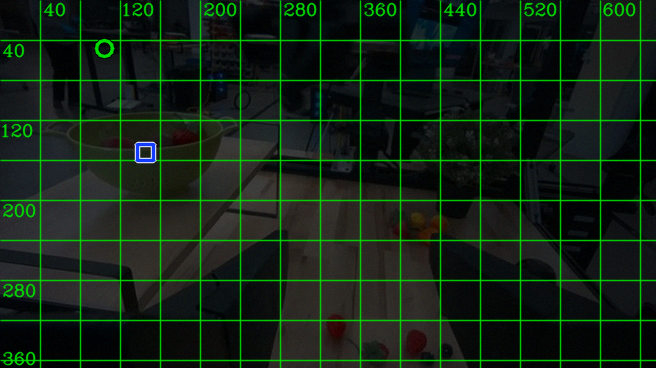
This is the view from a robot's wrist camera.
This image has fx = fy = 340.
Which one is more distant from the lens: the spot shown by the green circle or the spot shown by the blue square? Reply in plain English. The spot shown by the green circle is more distant.
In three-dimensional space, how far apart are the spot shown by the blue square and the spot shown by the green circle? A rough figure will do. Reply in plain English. Around 4.3 meters.
